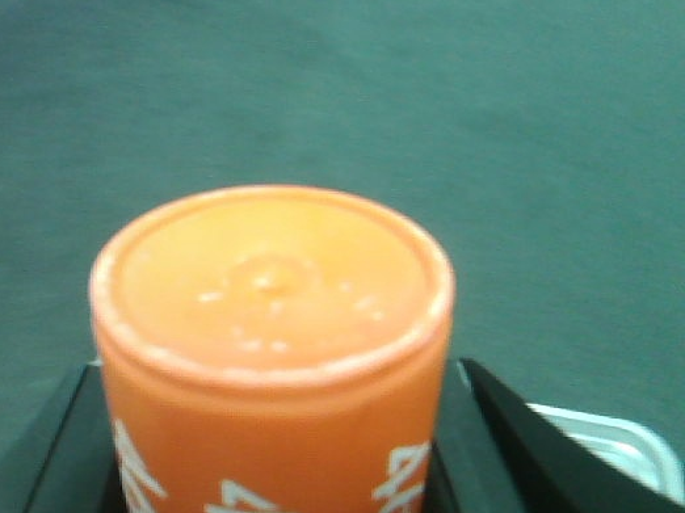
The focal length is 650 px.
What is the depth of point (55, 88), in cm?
44.5
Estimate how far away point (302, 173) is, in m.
0.388
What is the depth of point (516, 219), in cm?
36.3
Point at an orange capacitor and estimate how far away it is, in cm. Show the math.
Location: (272, 319)
Edges: (104, 375), (441, 375)
Apparent size = 441 − 104 = 337 px
True size ≈ 3.8 cm
Distance from the camera = focal length × true size ÷ apparent size = 650 × 3.8 ÷ 337 = 7.3 cm
